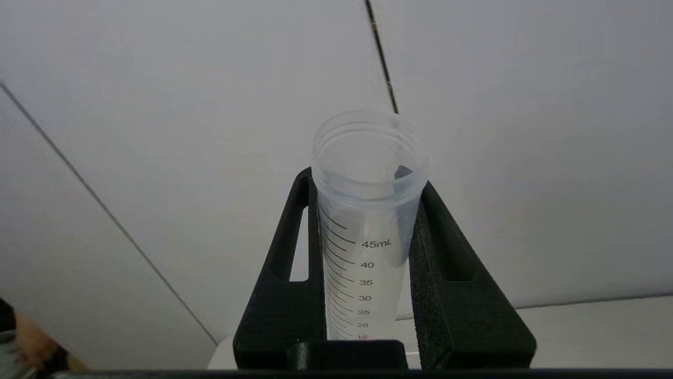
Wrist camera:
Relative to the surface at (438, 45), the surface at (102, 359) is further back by 48.7 cm.
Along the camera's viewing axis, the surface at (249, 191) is 42.1 cm out.
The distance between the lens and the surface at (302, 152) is 37.9 cm.
